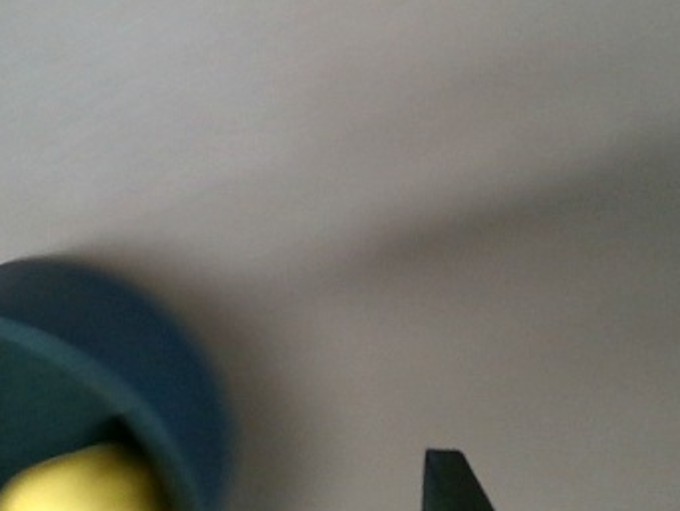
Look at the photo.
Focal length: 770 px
the pot at pixel (x=158, y=384) distance to camera: 0.278m.
spatial distance point (x=529, y=207) to the pot at pixel (x=158, y=384): 0.157m.
range to point (x=577, y=8): 0.287m.
spatial distance point (x=657, y=80) to point (x=448, y=368): 0.138m.
point (x=50, y=4) observed depth: 0.295m.
lens-to-point (x=72, y=138) distance: 0.311m.
